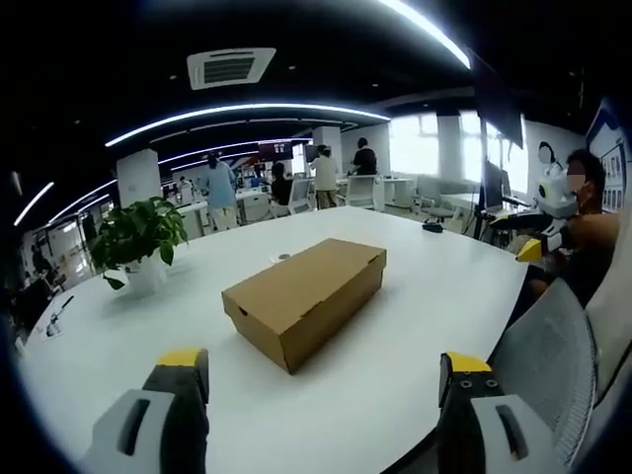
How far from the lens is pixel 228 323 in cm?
37.5

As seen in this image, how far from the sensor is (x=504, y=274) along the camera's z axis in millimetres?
449

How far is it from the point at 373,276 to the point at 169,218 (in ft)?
1.97

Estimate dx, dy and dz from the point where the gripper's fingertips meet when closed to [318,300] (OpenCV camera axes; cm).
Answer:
(-0.8, 0.8, 16.0)

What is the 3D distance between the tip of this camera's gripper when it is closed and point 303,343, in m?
0.16

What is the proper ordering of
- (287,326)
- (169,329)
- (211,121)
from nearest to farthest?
(287,326) → (169,329) → (211,121)

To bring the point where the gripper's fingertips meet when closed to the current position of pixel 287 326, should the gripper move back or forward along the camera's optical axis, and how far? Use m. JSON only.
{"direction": "forward", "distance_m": 0.115}

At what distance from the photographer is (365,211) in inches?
46.98

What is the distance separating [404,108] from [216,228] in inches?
198.56

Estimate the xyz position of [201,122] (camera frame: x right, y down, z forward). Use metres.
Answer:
(-2.893, -3.150, 3.430)

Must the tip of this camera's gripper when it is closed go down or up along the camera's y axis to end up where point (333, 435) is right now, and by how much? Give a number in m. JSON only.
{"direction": "down", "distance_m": 0.156}

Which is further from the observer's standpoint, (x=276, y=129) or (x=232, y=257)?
(x=276, y=129)

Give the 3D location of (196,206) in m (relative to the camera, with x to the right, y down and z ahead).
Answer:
(-2.093, -0.825, 2.801)

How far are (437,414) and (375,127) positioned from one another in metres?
6.35

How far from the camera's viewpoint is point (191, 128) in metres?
3.49

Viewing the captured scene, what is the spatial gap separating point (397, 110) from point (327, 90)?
2037 mm

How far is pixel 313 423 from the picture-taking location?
194 mm

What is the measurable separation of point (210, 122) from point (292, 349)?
214.77 inches

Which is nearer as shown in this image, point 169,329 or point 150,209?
point 169,329

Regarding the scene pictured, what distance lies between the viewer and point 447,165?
372.7 centimetres

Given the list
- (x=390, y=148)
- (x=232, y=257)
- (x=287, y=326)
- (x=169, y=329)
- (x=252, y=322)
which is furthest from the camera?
(x=390, y=148)

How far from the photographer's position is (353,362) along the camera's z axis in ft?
0.93

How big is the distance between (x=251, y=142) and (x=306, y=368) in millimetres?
6815

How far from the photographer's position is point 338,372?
0.27 m

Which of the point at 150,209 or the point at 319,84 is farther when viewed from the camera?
the point at 319,84

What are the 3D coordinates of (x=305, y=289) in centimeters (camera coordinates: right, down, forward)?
(-3.1, 4.8, 31.1)

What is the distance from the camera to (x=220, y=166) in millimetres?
2320
